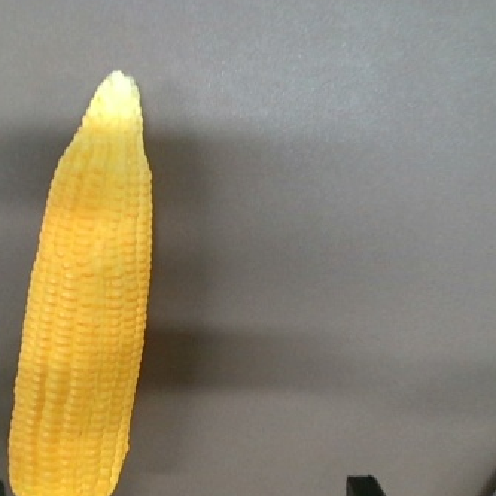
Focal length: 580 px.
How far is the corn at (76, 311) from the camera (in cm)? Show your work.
Physical span ≈ 4.6 cm
Edge pixels: (28, 304), (144, 321)
Span in the image = √((144 - 28)² + (321 - 304)²) = 117 px
Distance from the camera = focal length · physical span / span in the image = 580 · 4.6 / 117 = 22.8 cm
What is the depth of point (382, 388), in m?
0.262
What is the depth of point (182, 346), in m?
0.258
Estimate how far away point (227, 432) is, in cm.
26.9
